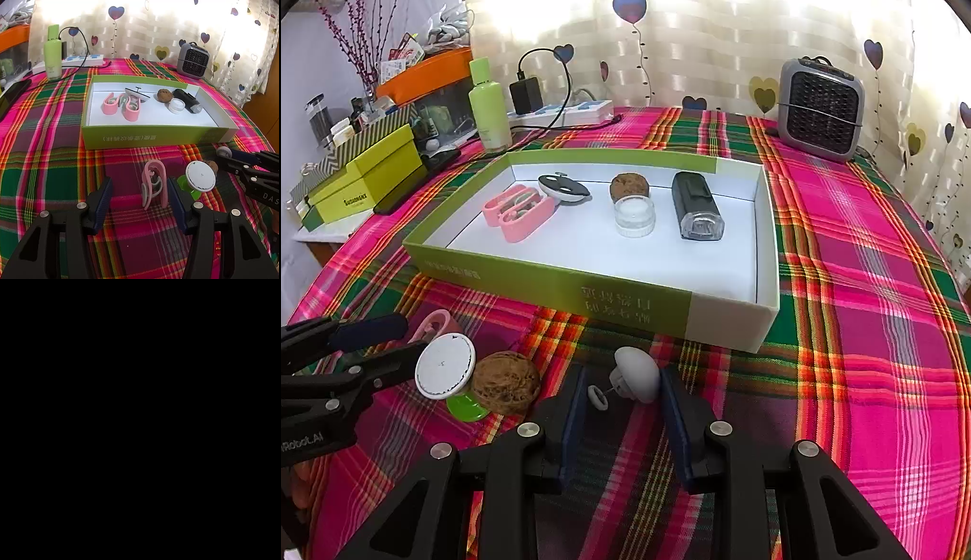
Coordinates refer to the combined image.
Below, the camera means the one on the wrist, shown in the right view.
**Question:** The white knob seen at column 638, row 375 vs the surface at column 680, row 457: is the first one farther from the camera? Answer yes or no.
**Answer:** Yes

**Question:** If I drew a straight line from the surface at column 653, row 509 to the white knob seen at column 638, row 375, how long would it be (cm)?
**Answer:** ~5.6 centimetres

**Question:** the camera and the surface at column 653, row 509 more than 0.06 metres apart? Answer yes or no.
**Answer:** Yes

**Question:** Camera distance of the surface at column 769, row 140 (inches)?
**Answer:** ~13.4 inches

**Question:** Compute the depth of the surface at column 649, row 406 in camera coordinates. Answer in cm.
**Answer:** ~12.1 centimetres

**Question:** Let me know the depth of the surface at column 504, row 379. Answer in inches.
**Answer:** ~4.2 inches

